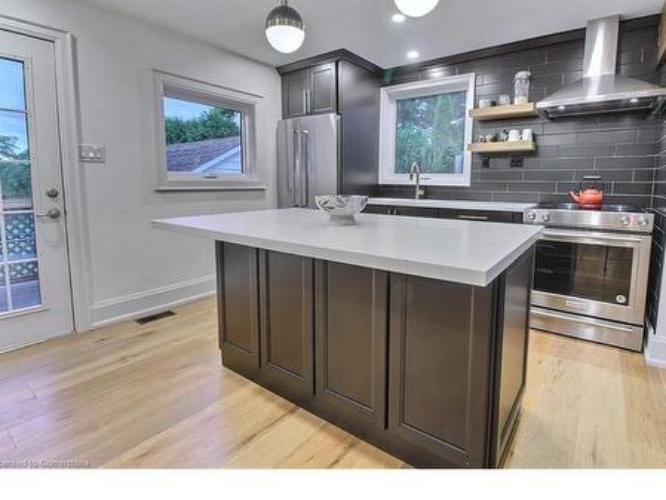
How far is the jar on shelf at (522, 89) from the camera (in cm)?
308.0
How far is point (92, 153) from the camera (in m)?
2.562
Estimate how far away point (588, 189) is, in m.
2.802
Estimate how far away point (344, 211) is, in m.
1.778
